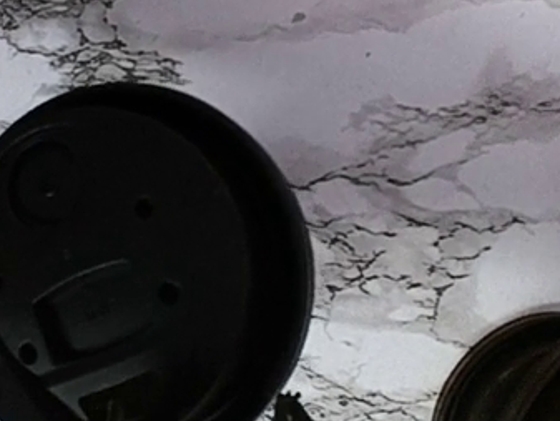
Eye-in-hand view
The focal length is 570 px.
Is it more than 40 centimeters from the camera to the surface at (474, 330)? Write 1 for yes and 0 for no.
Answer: 0
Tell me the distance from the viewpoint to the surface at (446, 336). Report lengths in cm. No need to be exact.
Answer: About 21 centimeters.
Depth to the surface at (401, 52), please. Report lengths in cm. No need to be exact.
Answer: About 23 centimeters.
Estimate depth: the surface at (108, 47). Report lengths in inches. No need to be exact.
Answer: About 10 inches.
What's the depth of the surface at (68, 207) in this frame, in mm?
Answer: About 109 millimeters.
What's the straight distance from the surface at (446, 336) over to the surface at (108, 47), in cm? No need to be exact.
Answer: About 19 centimeters.
